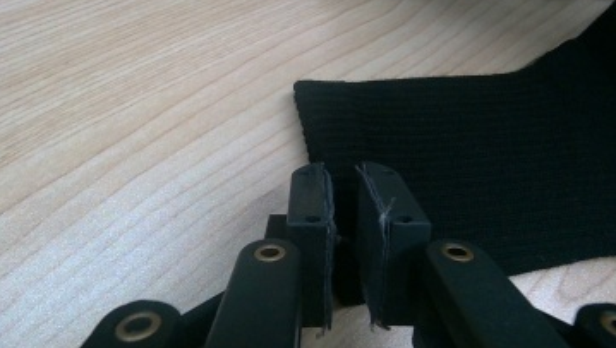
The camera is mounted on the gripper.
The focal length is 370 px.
| range to the ribbed cuff near (424, 124) (cm) | 13 |
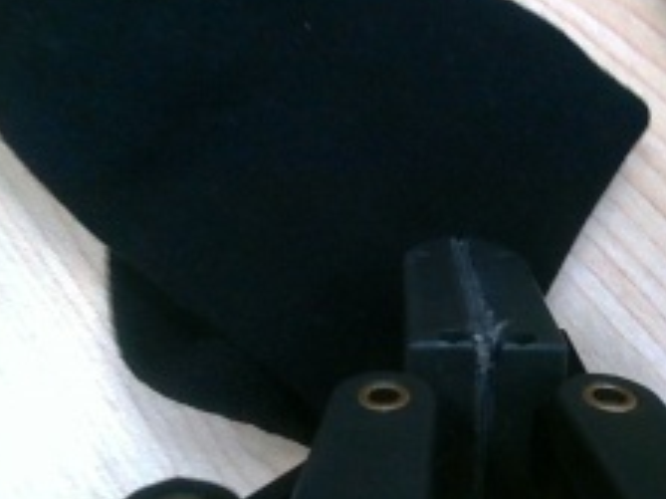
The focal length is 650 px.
| range to point (464, 237) (cm) | 10 |
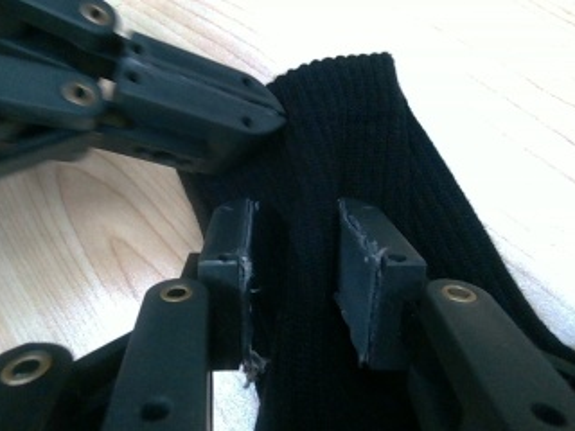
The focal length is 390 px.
| range to the ribbed sock near (351, 153) (cm) | 10 |
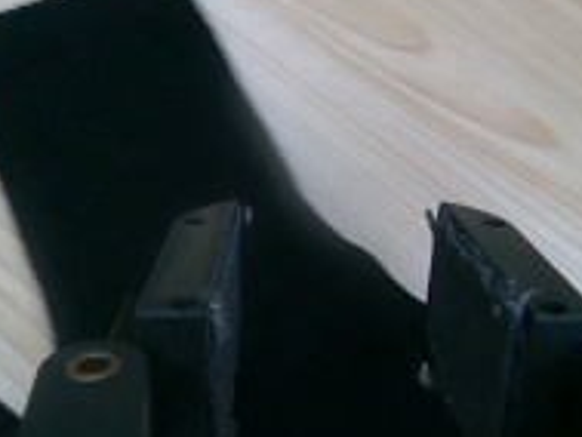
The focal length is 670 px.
| range to the ribbed black sock near (81, 106) (cm) | 19 |
